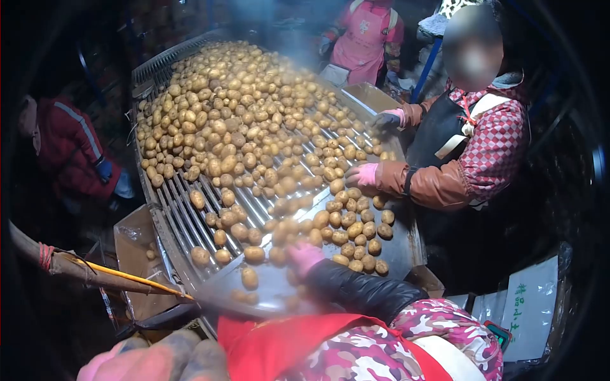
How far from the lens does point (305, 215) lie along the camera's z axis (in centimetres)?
62.3

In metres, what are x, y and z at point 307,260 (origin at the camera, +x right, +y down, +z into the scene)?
(-0.004, 0.176, 0.507)

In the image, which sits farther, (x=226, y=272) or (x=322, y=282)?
(x=226, y=272)

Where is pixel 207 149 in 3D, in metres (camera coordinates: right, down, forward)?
(-0.393, -0.176, 0.678)

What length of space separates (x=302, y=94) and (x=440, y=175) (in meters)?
0.73

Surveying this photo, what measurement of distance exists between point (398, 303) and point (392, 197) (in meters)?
0.49

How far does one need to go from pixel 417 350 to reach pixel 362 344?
0.07 m

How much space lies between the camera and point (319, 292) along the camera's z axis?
18.76 inches

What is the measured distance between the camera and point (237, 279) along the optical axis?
1.798ft

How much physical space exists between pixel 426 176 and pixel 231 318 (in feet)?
2.35

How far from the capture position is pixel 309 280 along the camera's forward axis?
0.50 metres

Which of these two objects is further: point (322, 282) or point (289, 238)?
point (289, 238)

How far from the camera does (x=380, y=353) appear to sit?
143mm

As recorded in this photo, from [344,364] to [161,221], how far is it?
0.69 metres

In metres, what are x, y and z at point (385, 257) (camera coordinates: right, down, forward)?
(0.266, 0.218, 0.623)

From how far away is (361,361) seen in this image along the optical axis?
0.14 meters

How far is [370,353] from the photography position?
0.480 ft

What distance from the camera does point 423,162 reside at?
56.2cm

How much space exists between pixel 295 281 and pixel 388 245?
0.35 meters

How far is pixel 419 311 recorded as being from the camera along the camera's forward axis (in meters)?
0.22
